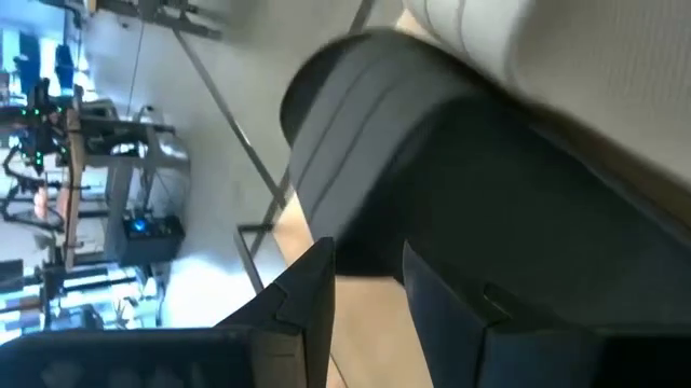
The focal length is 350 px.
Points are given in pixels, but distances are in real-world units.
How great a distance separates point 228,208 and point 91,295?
2071 millimetres

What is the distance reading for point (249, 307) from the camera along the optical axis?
6.3cm

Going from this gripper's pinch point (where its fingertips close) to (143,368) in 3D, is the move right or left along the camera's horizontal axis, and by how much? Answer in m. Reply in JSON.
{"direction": "left", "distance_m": 0.031}

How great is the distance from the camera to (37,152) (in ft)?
8.909

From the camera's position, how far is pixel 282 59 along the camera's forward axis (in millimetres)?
1928

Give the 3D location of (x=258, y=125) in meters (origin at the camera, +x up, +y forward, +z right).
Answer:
(0.414, 2.116, -0.510)

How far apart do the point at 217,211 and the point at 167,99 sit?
4.762ft

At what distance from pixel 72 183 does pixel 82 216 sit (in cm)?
55.0

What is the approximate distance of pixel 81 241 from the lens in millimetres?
3041

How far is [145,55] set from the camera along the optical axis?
3.755 metres

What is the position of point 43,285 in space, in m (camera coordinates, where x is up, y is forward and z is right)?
(-0.784, 2.968, -2.565)

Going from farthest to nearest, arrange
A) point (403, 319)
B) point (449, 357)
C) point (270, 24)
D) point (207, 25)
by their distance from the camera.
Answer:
point (207, 25), point (270, 24), point (403, 319), point (449, 357)

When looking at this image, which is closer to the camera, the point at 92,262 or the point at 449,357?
the point at 449,357

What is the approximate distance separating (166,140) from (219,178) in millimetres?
1016

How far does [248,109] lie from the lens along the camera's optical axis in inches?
86.65

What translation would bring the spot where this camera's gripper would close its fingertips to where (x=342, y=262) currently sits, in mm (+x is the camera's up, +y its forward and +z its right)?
(-10, 34, -11)

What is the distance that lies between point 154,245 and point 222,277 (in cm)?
93.6

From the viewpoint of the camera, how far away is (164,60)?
3.316m

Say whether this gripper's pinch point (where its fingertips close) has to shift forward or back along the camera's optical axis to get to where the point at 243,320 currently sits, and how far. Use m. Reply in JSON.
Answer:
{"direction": "back", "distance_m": 0.051}

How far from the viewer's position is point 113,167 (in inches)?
114.83

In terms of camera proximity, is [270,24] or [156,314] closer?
[270,24]

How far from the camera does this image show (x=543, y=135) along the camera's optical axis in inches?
5.31

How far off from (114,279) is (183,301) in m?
0.925

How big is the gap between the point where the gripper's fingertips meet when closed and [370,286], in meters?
0.106

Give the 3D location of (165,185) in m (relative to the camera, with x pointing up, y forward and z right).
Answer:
(0.073, 3.204, -1.630)

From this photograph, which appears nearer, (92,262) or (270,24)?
(270,24)

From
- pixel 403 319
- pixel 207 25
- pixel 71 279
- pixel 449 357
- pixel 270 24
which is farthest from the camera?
pixel 71 279
